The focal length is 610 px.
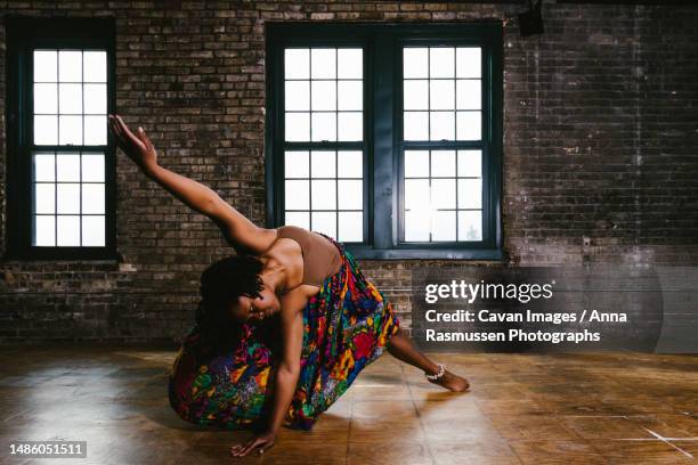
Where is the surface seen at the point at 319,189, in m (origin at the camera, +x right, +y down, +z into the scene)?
(-0.29, -0.43, 6.11)

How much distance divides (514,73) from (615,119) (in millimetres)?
1068

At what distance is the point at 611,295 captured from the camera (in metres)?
5.82

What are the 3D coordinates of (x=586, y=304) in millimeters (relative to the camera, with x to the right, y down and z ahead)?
(2275, 693, 5828)

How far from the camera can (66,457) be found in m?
2.63

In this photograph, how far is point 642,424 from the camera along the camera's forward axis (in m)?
3.12

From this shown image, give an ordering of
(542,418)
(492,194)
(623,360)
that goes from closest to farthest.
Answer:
1. (542,418)
2. (623,360)
3. (492,194)

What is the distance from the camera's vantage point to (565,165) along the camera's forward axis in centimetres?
589

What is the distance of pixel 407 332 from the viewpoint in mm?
5887

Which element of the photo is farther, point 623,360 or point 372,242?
point 372,242

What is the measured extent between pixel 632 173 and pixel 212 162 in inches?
160

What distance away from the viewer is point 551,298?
5.85 metres

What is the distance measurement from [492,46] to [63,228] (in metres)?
4.65

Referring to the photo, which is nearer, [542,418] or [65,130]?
[542,418]

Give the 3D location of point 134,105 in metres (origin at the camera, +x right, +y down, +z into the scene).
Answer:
(-2.09, -1.24, 5.92)

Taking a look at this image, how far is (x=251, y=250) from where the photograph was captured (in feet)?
8.91

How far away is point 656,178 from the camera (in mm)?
5898

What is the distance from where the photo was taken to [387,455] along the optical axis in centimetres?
265

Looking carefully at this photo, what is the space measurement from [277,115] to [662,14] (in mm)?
3868

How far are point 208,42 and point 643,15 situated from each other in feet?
13.9

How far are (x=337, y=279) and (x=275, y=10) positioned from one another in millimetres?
3679

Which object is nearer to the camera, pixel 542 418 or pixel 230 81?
pixel 542 418

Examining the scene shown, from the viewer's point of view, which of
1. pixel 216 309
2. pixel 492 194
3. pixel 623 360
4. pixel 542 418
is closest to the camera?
pixel 216 309
